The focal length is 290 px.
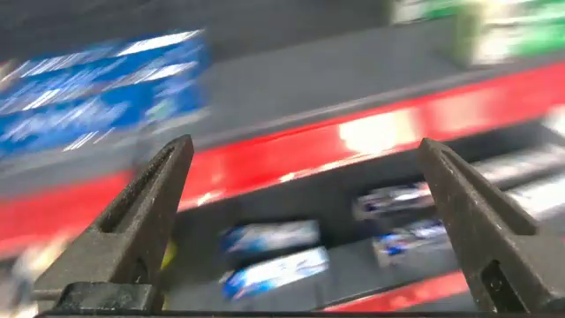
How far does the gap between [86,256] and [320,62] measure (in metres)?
0.284

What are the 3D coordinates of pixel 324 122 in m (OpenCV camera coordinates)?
(0.034, -0.032, 0.234)

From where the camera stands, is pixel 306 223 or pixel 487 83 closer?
pixel 487 83

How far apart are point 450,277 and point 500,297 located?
0.550m

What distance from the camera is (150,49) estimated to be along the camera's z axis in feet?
0.946

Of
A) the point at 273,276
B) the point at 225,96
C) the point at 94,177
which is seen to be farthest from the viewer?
the point at 273,276

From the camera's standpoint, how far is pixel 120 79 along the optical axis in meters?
0.236

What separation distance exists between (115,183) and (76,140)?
67 millimetres

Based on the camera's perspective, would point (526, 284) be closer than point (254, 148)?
Yes

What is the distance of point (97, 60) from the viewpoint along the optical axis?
28.5 centimetres

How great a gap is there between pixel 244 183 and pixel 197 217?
1.609ft

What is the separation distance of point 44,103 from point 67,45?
0.257 m

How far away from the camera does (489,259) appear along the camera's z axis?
8.2 cm

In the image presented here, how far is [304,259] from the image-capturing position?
559mm

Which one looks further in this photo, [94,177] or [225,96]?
[225,96]

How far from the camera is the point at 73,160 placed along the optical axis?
0.235 m

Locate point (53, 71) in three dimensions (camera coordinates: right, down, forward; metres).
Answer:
(-0.224, -0.089, 0.280)

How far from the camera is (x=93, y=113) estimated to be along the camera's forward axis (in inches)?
9.39

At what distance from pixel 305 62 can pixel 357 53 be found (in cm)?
5.7

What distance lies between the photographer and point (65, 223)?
227 millimetres

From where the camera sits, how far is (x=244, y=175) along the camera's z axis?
23.6 cm

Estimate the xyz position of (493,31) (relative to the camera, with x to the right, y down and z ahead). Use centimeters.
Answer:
(17.2, -10.6, 23.1)

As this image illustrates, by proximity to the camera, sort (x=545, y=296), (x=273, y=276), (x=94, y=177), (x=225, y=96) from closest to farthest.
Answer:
(x=545, y=296)
(x=94, y=177)
(x=225, y=96)
(x=273, y=276)
